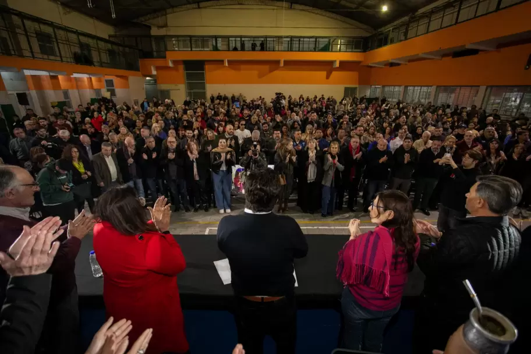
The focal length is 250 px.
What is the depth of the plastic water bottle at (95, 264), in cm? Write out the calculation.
Endpoints: (91, 250), (98, 277)
Real size ≈ 27.7 cm
Size in pixels = sqrt((98 - 91)^2 + (277 - 250)^2) = 28 px
Distance from the camera = focal length * real size / size in pixels = 250 * 27.7 / 28 = 247.3 cm
